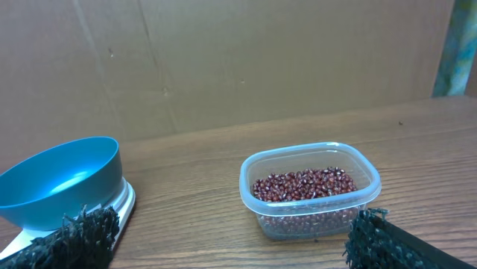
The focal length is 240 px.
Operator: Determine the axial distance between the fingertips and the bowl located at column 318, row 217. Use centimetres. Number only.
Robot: 13.0
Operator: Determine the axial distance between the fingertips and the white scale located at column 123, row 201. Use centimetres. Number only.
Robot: 22.0
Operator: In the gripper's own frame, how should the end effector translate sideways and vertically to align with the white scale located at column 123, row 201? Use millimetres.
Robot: 175 left, 177 down
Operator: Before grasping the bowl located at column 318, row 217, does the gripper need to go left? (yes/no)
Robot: no
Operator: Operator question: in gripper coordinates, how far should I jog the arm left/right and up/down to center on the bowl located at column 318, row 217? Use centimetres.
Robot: 8.9 right, 12.1 down
